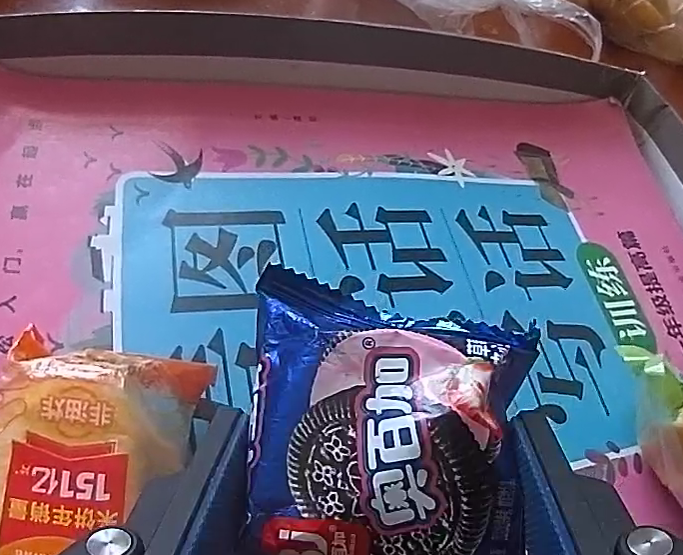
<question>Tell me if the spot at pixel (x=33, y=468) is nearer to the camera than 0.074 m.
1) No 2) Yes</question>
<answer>1)</answer>
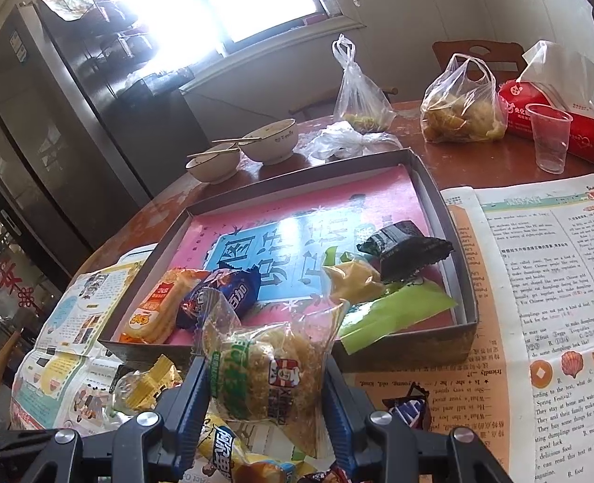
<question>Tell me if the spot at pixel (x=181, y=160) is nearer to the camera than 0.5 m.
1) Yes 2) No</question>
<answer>2)</answer>
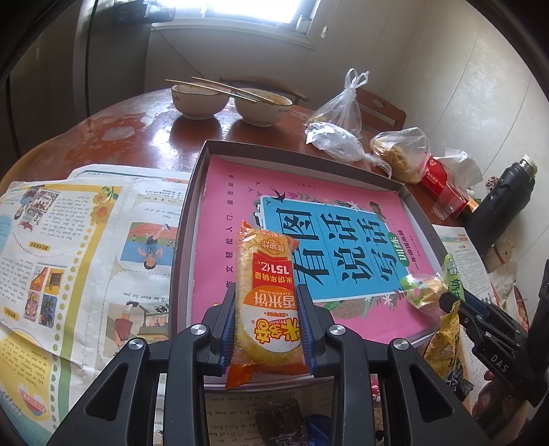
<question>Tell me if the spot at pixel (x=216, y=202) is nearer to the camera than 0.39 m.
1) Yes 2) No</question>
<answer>1)</answer>
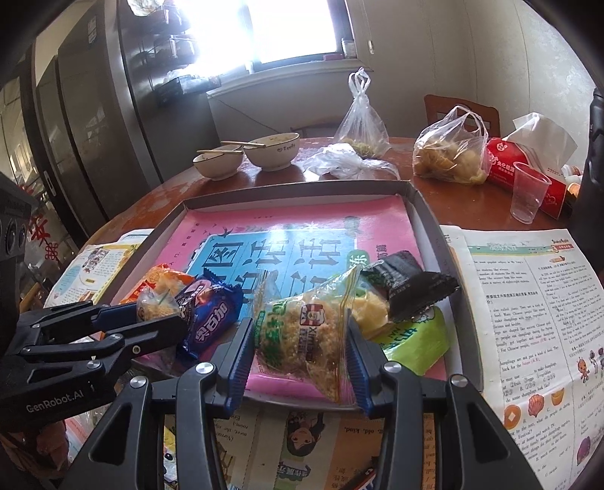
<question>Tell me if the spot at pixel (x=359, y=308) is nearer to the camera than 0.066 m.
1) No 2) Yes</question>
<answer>1)</answer>
